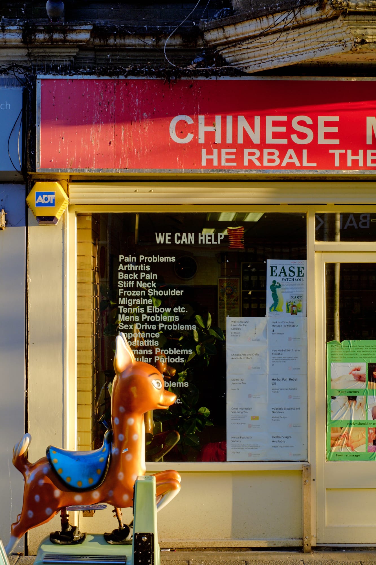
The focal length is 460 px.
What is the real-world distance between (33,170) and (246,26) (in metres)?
2.06

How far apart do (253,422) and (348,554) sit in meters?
1.29

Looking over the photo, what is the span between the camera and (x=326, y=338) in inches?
159

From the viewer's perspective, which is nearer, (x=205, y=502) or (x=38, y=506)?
(x=38, y=506)

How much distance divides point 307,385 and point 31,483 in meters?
2.35

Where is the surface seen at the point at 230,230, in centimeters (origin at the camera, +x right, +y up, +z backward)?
(37, 45, -404)

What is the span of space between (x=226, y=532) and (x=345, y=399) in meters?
1.51

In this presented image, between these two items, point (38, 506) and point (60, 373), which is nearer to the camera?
point (38, 506)

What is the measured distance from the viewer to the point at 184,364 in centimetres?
400

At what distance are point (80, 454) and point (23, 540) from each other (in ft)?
5.36

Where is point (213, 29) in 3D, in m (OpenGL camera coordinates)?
(0.21, 2.04, -3.74)

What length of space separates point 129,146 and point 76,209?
71 cm

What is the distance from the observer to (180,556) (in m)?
3.75

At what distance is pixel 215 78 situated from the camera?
12.4ft

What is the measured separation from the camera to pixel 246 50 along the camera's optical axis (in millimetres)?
3699

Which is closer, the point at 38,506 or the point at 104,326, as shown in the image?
the point at 38,506

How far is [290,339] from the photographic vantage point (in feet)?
13.2

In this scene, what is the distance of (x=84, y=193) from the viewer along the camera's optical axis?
12.8 feet

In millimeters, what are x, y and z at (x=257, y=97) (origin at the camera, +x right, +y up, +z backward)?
(570, 1508, -3783)

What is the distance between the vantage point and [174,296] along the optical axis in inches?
159

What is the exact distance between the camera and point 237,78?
3.77 meters
